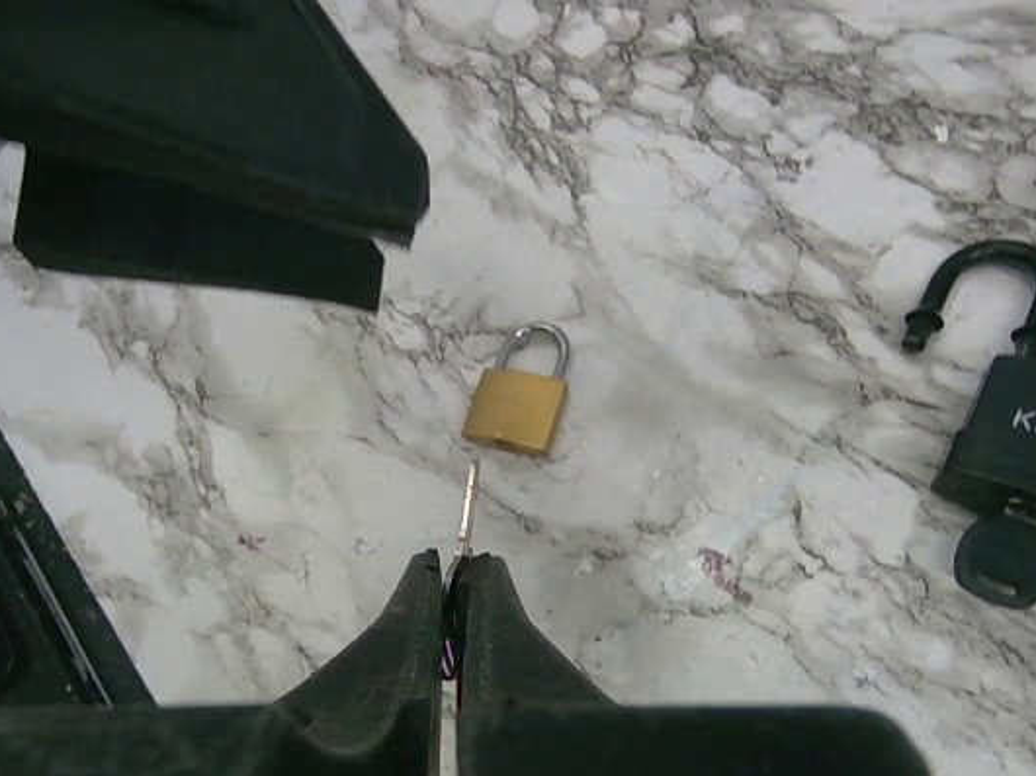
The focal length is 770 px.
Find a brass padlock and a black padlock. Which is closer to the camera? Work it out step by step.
Brass padlock: at (517, 405), depth ≈ 30.8 cm
Black padlock: at (1029, 464), depth ≈ 23.1 cm
Compare the depths: 23.1 < 30.8
Closer: black padlock
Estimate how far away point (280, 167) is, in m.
0.114
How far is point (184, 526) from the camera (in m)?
0.357
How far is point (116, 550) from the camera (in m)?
0.366
